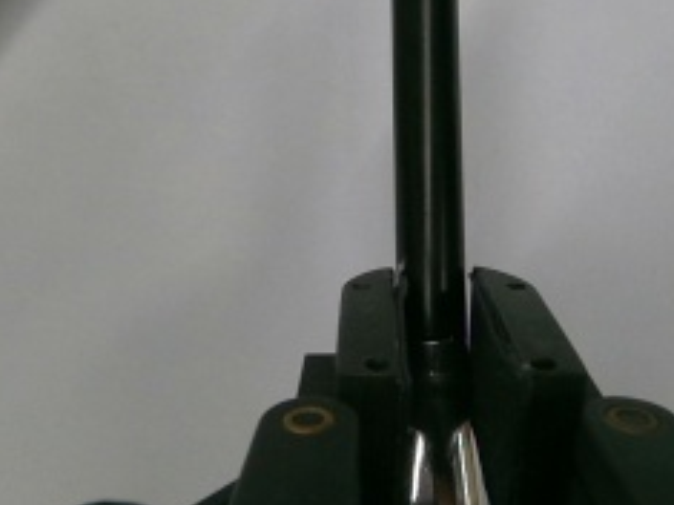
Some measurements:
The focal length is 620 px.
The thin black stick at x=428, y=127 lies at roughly 90mm from the camera.
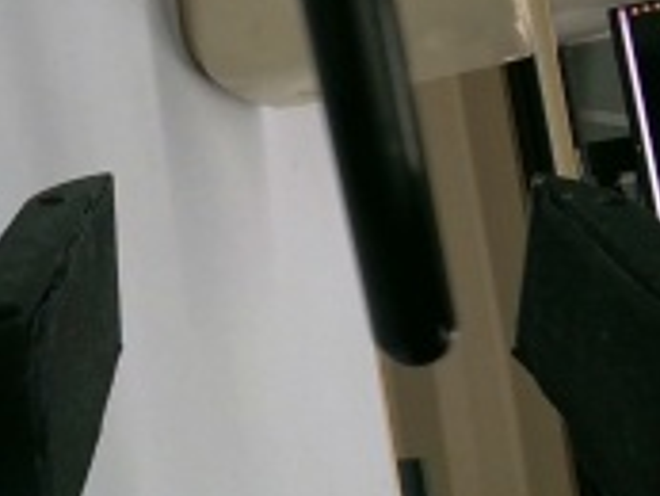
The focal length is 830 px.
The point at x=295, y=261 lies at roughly 355mm from the camera.
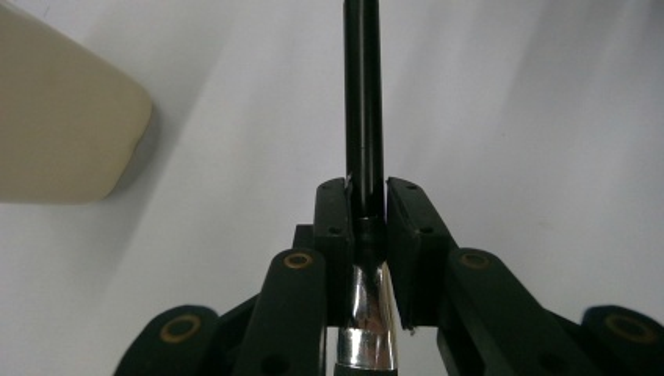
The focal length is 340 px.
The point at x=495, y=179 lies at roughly 184mm from the camera.
